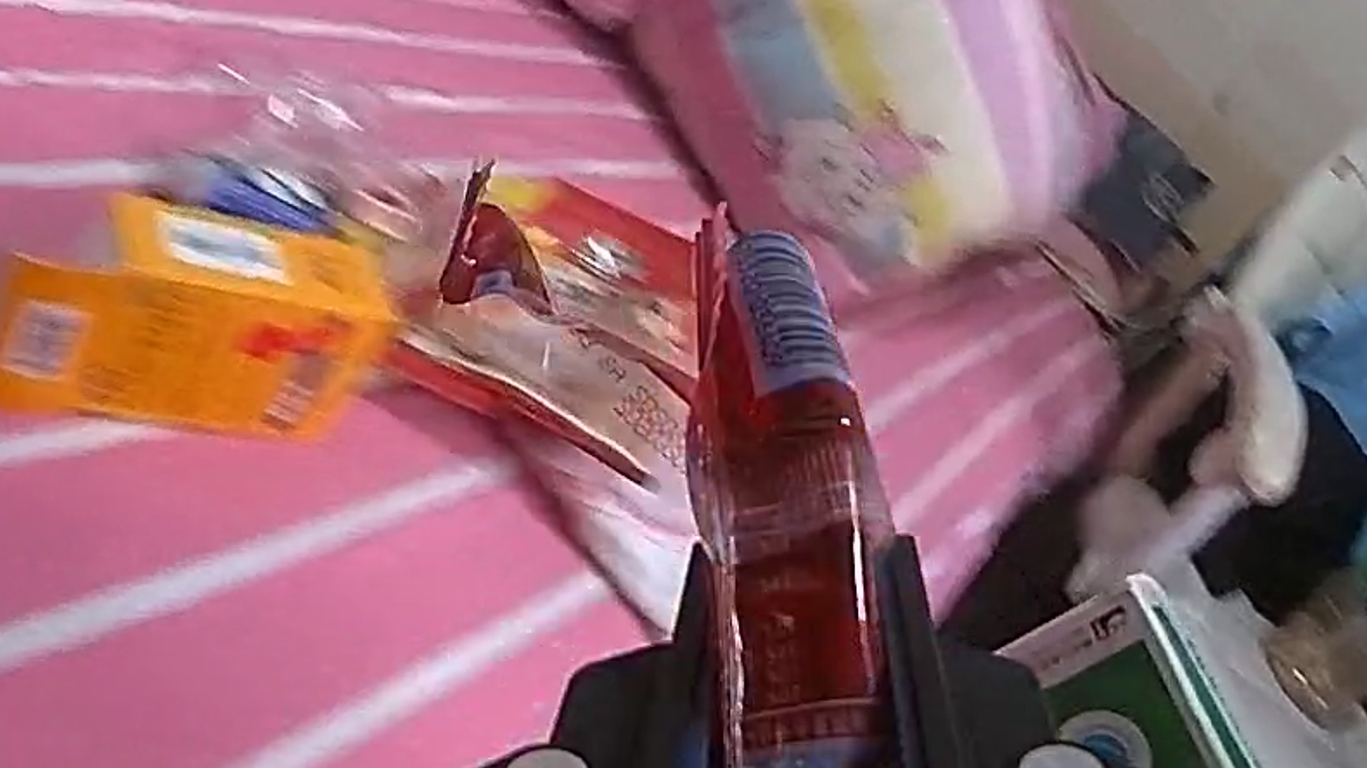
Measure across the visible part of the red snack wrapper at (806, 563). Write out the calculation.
Real size ≈ 1.6 cm
Edge pixels: (711, 568), (873, 560)
Size in the image = √((873 − 711)² + (568 − 560)²) = 162 px
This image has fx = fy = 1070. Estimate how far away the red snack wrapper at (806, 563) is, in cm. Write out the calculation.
Depth = focal length × real size ÷ size in the image = 1070 × 1.6 ÷ 162 = 10.6 cm
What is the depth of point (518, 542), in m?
0.423
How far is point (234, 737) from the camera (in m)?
0.269
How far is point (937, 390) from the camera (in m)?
0.867
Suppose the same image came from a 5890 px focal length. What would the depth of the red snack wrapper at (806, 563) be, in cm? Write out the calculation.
Depth = focal length × real size ÷ size in the image = 5890 × 1.6 ÷ 162 = 58.2 cm
